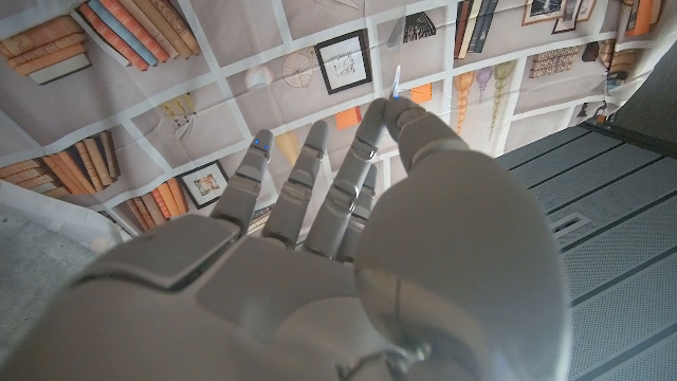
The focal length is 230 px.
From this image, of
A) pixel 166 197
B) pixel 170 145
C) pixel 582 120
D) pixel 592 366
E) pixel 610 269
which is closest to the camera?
pixel 170 145

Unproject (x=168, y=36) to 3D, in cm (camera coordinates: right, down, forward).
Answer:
(-31.3, -26.9, 42.2)

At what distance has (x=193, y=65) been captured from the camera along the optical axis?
1.483 feet

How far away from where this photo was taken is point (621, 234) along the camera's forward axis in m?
1.19

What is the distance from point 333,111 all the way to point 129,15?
386 mm

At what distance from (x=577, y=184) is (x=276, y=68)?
1.91 metres

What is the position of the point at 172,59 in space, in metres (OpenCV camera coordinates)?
(-0.318, -0.241, 0.441)

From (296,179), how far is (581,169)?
6.982 feet

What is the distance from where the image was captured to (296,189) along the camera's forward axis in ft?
0.45

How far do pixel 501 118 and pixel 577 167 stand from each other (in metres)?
1.39

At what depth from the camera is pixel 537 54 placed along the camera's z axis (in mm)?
618

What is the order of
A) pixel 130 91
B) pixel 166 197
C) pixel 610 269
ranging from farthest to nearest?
pixel 610 269, pixel 166 197, pixel 130 91

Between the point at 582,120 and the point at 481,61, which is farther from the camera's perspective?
the point at 582,120

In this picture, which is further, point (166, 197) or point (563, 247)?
point (563, 247)

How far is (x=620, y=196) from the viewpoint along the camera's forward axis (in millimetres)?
1341

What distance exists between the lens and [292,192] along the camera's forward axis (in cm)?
13.4

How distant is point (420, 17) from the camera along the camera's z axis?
0.50 meters

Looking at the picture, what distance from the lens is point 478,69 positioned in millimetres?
598

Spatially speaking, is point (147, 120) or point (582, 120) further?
point (582, 120)

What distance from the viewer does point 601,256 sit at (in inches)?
45.10

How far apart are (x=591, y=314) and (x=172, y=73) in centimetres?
163.9

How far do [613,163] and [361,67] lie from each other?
76.80 inches

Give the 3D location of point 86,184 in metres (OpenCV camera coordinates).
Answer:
(-0.561, -0.028, 0.514)
